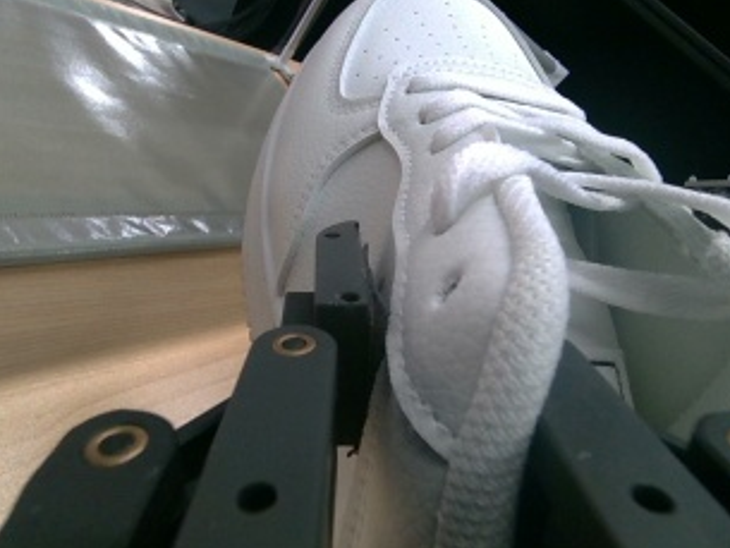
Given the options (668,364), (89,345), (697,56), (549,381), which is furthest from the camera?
(697,56)

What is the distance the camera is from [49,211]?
10.09 inches

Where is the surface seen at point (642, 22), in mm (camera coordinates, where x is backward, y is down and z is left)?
(-1137, -546, -602)

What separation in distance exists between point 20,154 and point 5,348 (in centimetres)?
12.2

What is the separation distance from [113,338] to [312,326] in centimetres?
18.4

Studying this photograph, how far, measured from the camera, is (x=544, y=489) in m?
0.061

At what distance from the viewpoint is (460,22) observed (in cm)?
17.4

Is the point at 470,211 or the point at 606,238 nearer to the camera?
the point at 470,211

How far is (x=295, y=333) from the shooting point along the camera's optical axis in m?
0.078

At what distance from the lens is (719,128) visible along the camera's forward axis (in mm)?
1109

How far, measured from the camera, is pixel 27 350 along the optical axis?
0.207 meters

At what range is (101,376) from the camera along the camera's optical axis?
0.220 metres

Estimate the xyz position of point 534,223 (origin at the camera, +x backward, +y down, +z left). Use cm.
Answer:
(-8.0, -0.8, -2.6)

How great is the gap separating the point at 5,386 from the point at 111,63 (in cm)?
27.8

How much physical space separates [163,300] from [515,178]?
224mm

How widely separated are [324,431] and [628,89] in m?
1.333

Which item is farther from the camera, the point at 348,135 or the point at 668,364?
the point at 348,135

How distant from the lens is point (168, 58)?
44.0 centimetres

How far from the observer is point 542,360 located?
6.8 cm

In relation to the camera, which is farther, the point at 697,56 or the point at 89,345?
the point at 697,56

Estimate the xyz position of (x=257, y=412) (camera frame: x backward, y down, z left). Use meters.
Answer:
(-0.062, 0.017, 0.013)

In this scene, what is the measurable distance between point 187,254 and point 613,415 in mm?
275

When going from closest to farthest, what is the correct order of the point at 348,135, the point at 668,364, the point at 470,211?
the point at 470,211 < the point at 668,364 < the point at 348,135
